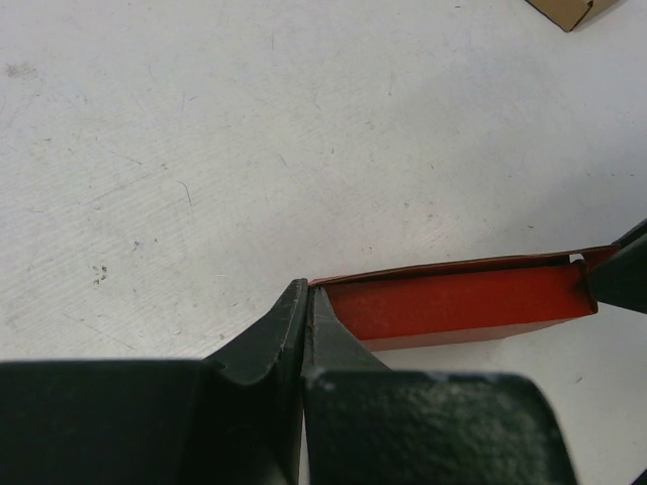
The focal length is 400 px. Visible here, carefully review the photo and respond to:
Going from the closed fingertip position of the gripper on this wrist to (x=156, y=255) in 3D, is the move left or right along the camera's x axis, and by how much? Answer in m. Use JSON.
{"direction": "left", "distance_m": 0.095}

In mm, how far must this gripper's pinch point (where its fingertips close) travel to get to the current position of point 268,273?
96

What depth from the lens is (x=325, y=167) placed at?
27.0 centimetres

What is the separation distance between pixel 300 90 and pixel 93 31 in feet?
0.532

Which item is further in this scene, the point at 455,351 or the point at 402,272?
the point at 455,351

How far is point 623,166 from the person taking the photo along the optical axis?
29.2 cm

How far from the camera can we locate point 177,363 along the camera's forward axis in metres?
0.034

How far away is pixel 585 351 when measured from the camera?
9.49 inches

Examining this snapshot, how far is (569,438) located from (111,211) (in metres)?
0.303

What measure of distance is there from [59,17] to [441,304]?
13.45 inches

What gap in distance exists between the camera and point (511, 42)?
1.069ft

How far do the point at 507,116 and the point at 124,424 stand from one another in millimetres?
330

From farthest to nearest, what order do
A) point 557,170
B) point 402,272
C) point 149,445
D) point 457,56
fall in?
point 457,56 > point 557,170 > point 402,272 > point 149,445

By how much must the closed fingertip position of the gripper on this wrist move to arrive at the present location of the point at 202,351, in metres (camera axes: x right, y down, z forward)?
(-0.062, 0.041, 0.073)

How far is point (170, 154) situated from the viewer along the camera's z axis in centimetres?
26.4

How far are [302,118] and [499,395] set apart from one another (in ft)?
0.895

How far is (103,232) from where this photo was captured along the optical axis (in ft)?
0.792

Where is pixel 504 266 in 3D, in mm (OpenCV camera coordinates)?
(81, 8, 175)

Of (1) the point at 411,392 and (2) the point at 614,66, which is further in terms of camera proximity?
(2) the point at 614,66

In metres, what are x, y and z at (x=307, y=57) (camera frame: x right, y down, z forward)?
(-0.010, -0.145, 0.303)

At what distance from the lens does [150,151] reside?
0.264 meters

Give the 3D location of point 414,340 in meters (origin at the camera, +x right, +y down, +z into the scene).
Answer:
(0.044, 0.044, 0.189)

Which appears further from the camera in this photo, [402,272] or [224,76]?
[224,76]

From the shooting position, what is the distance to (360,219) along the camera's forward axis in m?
0.259

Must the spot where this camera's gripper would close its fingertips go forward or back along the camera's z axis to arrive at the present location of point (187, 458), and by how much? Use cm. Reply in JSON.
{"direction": "back", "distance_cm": 11.7}

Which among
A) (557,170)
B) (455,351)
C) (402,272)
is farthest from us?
(557,170)

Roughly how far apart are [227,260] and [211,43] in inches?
6.85
